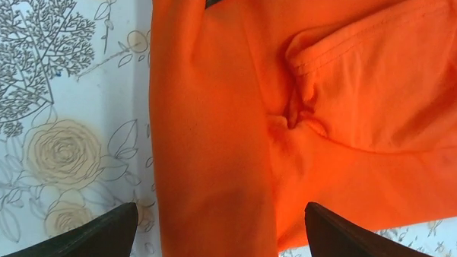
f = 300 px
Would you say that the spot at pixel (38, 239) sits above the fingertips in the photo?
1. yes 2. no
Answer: 2.
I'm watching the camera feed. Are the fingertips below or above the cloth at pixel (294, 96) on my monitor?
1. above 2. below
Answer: 2.
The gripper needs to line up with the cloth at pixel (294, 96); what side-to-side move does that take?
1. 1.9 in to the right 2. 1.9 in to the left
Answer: 1.
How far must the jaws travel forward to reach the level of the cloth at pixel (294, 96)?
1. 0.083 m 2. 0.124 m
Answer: 1.
